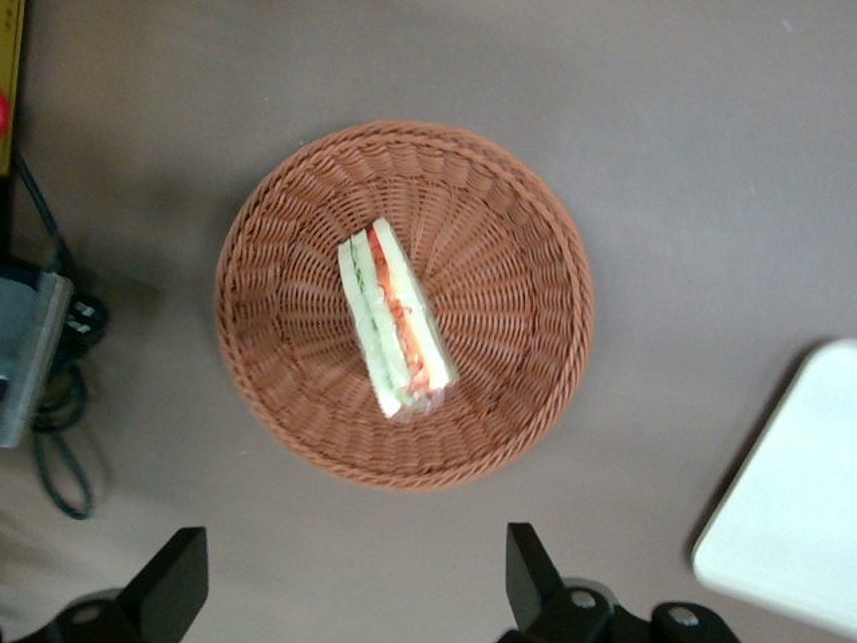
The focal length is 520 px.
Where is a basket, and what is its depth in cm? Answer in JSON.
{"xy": [509, 401], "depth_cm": 44.9}
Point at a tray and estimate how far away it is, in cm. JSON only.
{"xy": [792, 508], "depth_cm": 49.4}
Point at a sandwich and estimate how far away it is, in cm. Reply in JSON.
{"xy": [397, 322], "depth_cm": 36.3}
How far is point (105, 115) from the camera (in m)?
0.42
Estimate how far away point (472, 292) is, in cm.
43.4
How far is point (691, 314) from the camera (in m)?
0.45
